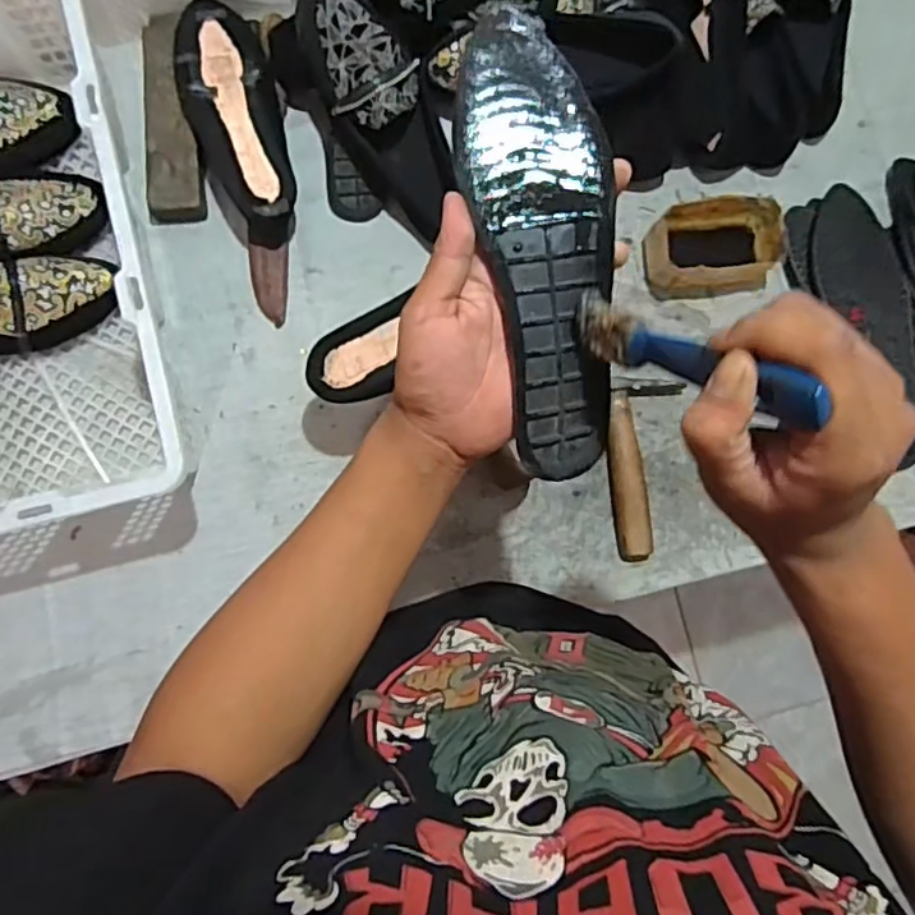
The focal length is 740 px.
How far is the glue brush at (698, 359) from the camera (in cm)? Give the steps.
Edge pixels: (576, 318), (831, 413)
Real size across the view ≈ 12.2 cm
Apparent size = √((831 - 576)² + (413 - 318)²) = 272 px
Depth = focal length × real size / apparent size = 740 × 12.2 / 272 = 33.2 cm
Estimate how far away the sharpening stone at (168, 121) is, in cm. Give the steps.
Edge pixels: (159, 15), (179, 224)
Real size across the view ≈ 20.9 cm
Apparent size = √((179 - 159)² + (224 - 15)²) = 210 px
Depth = focal length × real size / apparent size = 740 × 20.9 / 210 = 73.6 cm
